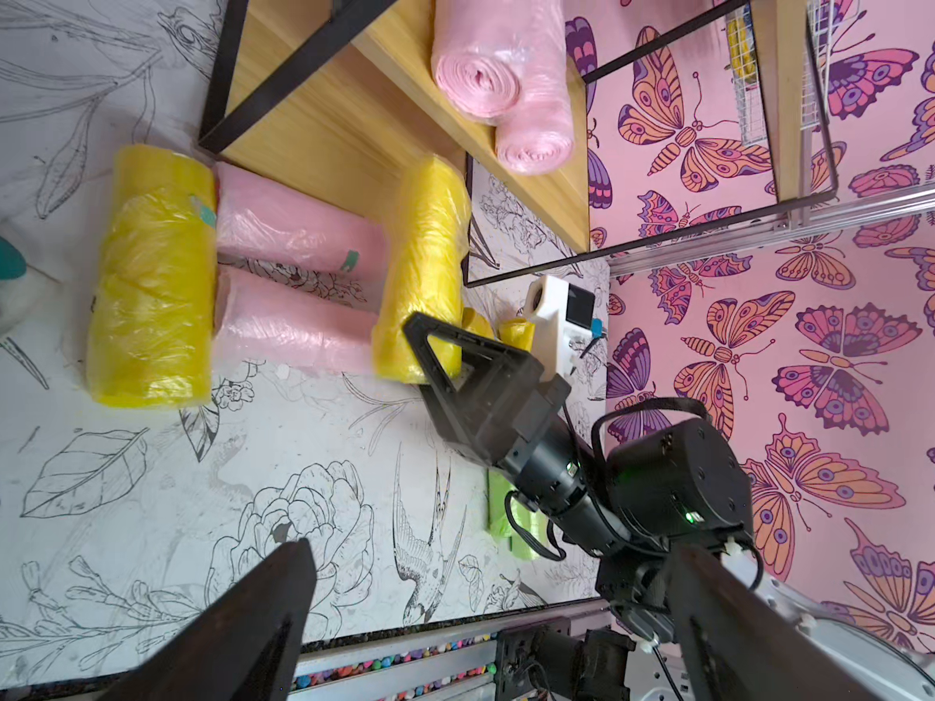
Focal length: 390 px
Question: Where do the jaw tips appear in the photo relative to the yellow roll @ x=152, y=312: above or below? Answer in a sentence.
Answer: The jaw tips appear below the yellow roll @ x=152, y=312 in the photo.

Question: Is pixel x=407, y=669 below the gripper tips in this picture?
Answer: Yes.

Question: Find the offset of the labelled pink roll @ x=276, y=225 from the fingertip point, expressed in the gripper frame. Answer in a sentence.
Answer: Relative to the jaws and in their own frame, the labelled pink roll @ x=276, y=225 is 15.4cm to the left, 3.2cm up and 22.3cm forward.

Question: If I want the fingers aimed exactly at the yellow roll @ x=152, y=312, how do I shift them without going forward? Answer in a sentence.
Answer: Depth aside, aligning with the yellow roll @ x=152, y=312 needs a move of 18.4cm to the left and 0.6cm up.

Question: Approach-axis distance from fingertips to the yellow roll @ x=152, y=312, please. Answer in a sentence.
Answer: The along-axis distance from the fingertips to the yellow roll @ x=152, y=312 works out to 13.4cm.

